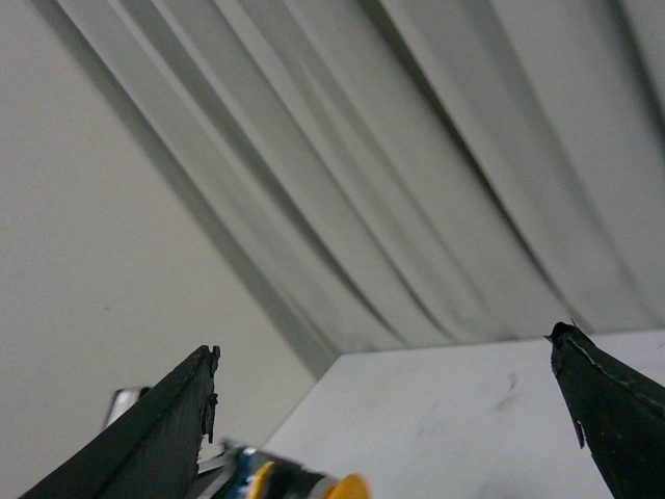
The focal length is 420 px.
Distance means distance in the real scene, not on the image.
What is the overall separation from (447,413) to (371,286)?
0.250 meters

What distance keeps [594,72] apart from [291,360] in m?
0.796

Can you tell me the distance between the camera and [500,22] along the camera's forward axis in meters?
0.380

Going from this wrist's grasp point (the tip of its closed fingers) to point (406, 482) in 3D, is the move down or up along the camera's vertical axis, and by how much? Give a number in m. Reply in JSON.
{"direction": "down", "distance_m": 0.286}

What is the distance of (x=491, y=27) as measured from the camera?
389 millimetres

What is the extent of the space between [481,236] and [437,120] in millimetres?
167

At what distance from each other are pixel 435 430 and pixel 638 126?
0.458 metres

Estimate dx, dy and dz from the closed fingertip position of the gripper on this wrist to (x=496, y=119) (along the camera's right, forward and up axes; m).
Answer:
(0.166, 0.339, 0.167)

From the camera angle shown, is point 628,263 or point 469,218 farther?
point 469,218

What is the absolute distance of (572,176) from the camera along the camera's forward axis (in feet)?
1.427

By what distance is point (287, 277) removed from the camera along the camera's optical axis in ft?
2.977

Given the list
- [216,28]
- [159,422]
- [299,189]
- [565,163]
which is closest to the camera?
[159,422]

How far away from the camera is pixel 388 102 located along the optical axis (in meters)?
0.506

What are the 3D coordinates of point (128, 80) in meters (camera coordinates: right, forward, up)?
(-0.405, 0.810, 0.344)

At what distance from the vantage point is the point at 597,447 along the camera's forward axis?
84mm

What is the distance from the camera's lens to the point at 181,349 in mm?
837

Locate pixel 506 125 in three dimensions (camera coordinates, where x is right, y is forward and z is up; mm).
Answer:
(184, 438, 138)

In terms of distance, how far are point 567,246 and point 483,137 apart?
0.543ft

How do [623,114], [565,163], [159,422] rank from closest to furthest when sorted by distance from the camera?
1. [159,422]
2. [623,114]
3. [565,163]

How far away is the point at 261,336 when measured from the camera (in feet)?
3.058

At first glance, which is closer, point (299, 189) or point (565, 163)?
point (565, 163)

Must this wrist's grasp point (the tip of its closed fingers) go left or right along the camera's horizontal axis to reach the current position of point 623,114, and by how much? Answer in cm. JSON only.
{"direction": "right", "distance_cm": 25.1}

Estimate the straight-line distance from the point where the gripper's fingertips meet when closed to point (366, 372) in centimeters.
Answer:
80.3

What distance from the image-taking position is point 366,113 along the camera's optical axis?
53.2cm

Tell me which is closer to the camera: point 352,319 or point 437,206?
point 437,206

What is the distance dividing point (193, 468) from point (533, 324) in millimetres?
611

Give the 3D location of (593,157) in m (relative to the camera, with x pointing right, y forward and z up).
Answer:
(0.251, 0.396, 0.094)
